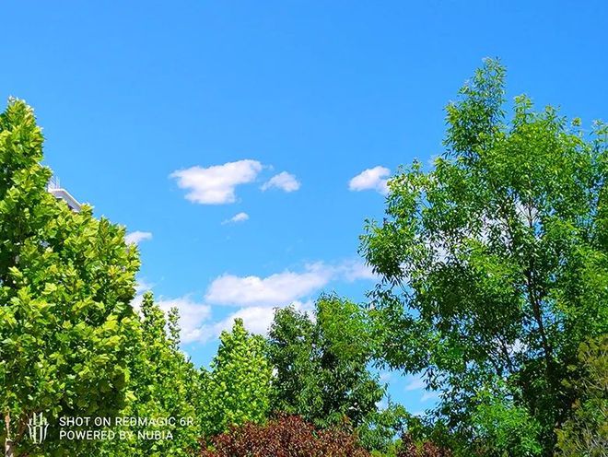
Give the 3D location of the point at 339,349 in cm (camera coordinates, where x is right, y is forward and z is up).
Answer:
(82, 1859, -281)

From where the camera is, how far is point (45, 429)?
1166 cm

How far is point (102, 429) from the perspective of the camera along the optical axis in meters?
12.4

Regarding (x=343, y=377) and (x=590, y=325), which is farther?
(x=343, y=377)

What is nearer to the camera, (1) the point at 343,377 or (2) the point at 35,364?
(2) the point at 35,364

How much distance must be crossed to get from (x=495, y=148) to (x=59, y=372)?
9.35 meters

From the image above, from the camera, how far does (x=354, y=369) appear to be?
30156mm

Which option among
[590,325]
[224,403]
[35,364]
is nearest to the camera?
[35,364]

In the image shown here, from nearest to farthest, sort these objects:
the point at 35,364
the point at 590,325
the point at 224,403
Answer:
the point at 35,364
the point at 590,325
the point at 224,403

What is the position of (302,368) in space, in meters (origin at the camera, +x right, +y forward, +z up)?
(-0.05, 30.22, -5.25)

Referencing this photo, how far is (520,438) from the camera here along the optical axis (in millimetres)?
14422

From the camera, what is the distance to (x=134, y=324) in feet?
40.5

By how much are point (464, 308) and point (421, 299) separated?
0.97 meters

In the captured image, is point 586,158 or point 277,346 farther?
point 277,346

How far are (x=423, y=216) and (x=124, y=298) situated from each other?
6782 millimetres

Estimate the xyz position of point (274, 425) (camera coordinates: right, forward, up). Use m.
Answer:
(-0.71, 19.67, -4.82)

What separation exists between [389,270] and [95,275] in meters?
6.78

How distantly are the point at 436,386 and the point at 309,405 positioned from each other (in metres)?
14.1

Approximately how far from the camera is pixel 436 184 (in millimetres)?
16812

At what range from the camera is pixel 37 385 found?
36.3 feet

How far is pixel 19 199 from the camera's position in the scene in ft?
38.3

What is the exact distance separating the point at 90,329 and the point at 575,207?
9572 mm

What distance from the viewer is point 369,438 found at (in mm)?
28547
